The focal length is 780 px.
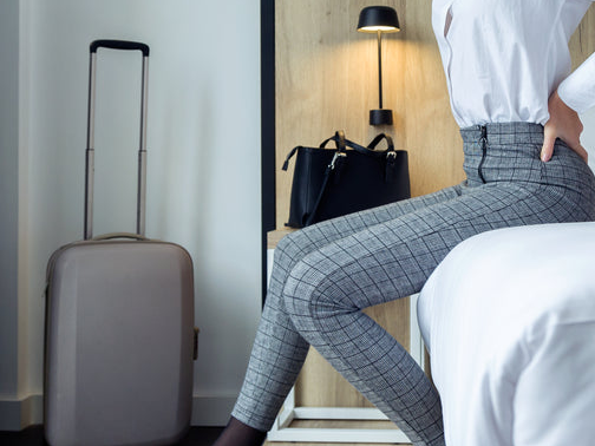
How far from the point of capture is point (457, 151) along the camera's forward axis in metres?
2.46

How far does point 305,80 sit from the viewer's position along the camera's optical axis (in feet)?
8.25

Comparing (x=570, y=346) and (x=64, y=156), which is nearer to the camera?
(x=570, y=346)

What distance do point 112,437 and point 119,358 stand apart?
0.21 metres

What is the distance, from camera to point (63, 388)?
2.27 m

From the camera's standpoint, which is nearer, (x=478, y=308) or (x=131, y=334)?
(x=478, y=308)

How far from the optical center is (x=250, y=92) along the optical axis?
8.68ft

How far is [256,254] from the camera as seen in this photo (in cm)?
268

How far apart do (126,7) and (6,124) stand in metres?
0.54

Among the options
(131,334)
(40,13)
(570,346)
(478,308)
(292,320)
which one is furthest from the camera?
(40,13)

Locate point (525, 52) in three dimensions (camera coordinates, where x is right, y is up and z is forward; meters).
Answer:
(0.41, 0.31, 1.35)

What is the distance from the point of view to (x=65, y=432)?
2275 mm

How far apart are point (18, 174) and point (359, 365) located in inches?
69.7

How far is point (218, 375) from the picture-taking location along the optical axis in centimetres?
271

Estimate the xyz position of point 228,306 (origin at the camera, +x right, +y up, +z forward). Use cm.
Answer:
(-22, -27, 270)

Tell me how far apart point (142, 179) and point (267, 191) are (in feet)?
1.30

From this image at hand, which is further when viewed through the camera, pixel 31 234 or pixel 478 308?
pixel 31 234

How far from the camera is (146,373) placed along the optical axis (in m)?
2.32

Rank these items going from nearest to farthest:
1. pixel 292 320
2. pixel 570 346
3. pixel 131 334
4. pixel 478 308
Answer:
pixel 570 346 → pixel 478 308 → pixel 292 320 → pixel 131 334

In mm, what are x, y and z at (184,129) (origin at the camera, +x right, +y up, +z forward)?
(-374, 319, 2684)

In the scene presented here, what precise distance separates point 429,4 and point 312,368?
120 cm

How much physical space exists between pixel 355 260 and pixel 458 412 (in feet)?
1.67

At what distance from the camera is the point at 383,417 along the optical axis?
2.33 meters
